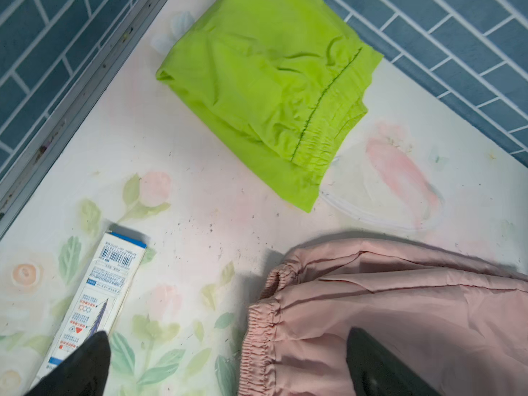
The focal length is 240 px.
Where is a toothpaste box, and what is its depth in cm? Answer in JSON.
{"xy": [100, 301], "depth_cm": 26.0}
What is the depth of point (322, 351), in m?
0.309
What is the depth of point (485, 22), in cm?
37.2
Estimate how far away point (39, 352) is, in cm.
25.1
